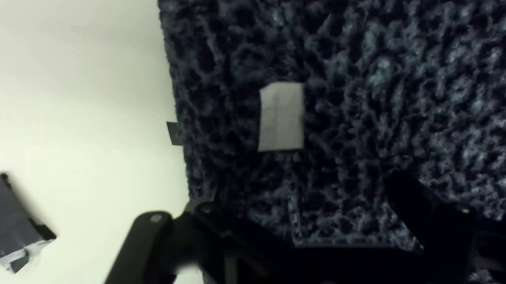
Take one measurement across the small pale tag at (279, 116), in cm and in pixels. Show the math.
Physical span: about 2.2 cm
Opposite edges: (260, 116), (303, 117)
Span in the image = sqrt((303 - 260)^2 + (117 - 116)^2) = 43 px
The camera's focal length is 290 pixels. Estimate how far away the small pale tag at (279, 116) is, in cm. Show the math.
Distance from the camera = focal length * physical span / span in the image = 290 * 2.2 / 43 = 14.8 cm
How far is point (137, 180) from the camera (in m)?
0.222
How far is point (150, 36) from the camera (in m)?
0.195
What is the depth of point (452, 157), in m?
0.160
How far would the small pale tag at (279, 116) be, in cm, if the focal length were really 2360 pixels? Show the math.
Distance from the camera = focal length * physical span / span in the image = 2360 * 2.2 / 43 = 120.7 cm
